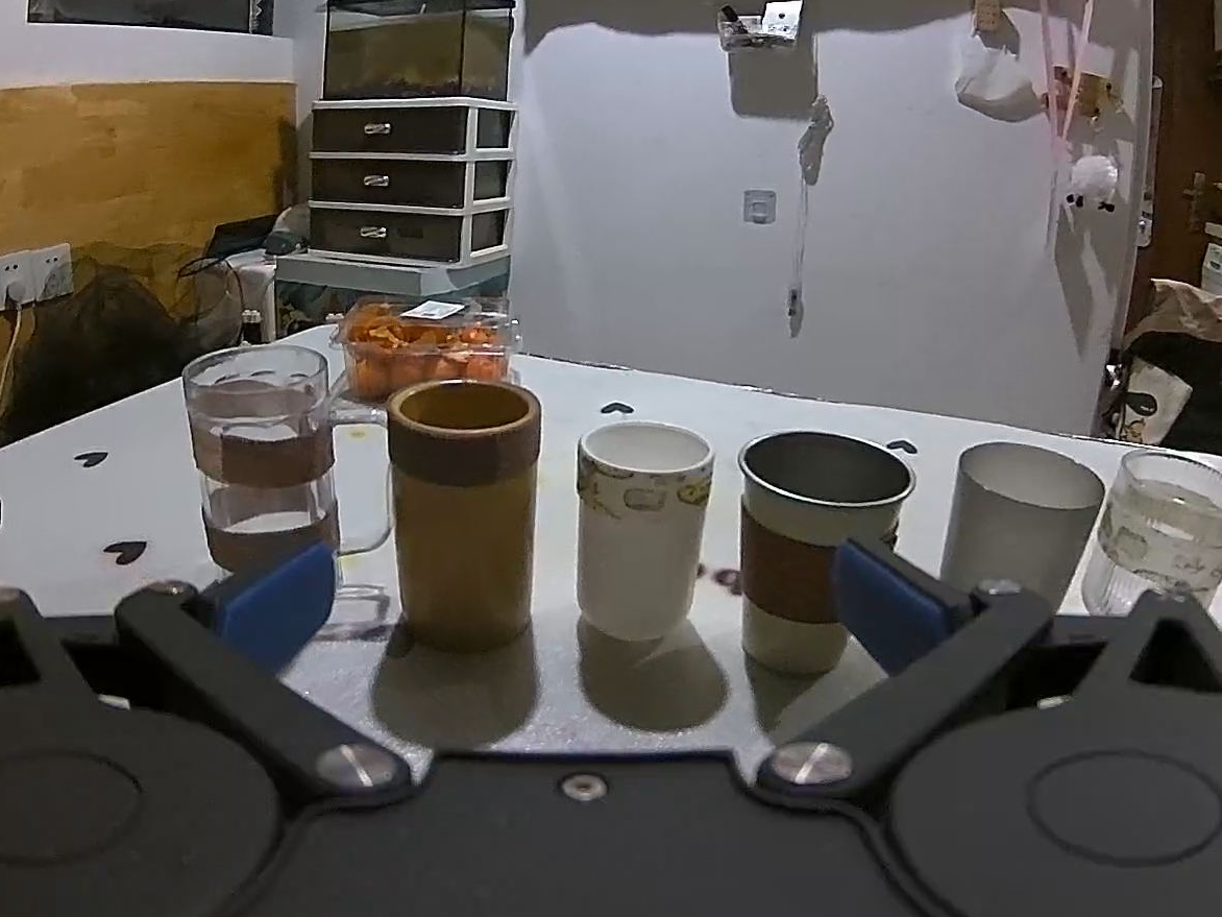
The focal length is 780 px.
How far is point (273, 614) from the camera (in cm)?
10.4
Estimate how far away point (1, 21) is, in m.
0.89
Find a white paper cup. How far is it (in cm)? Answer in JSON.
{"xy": [645, 476], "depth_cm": 33.8}
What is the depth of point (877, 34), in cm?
116.0
